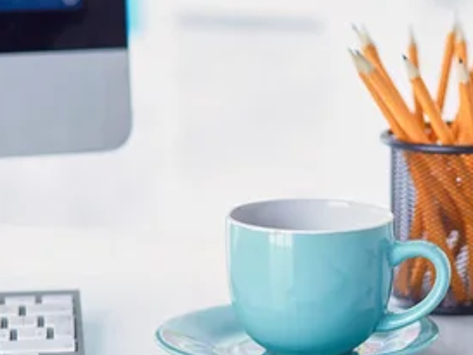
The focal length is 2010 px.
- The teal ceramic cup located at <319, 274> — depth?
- 1.089 metres
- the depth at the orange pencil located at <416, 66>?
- 1.220 metres
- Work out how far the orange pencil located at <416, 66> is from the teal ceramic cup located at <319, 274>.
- 0.188 metres
